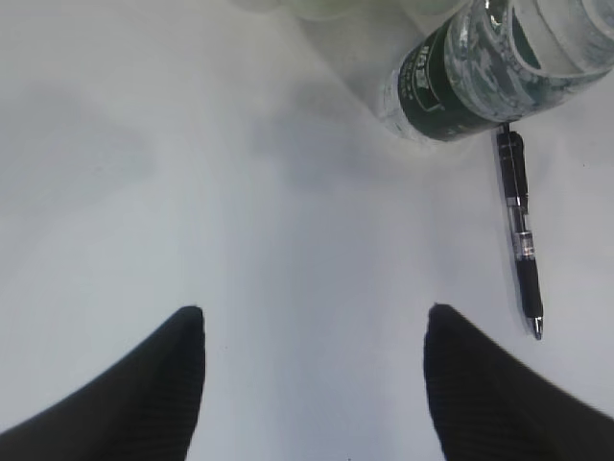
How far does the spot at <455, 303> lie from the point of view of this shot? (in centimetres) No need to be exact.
30 centimetres
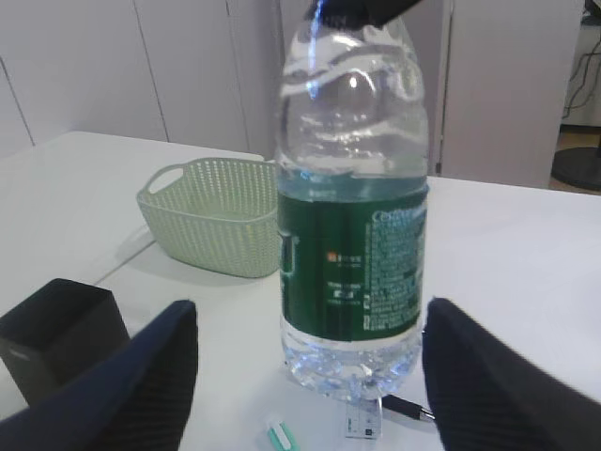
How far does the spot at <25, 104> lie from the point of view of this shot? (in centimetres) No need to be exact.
104 centimetres
